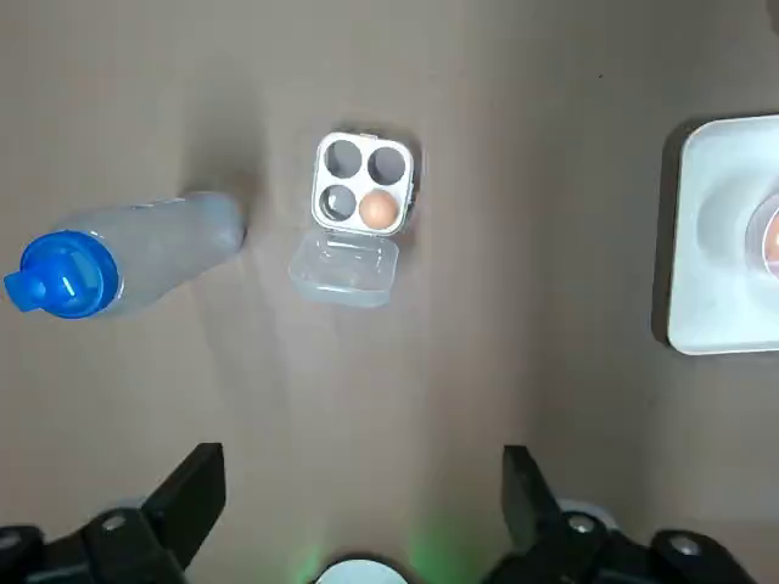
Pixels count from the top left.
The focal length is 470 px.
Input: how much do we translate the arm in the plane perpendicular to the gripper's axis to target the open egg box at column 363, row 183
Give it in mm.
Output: 28 mm left and 129 mm up, roughly.
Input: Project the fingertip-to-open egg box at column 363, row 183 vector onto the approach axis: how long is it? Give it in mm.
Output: Still 367 mm.
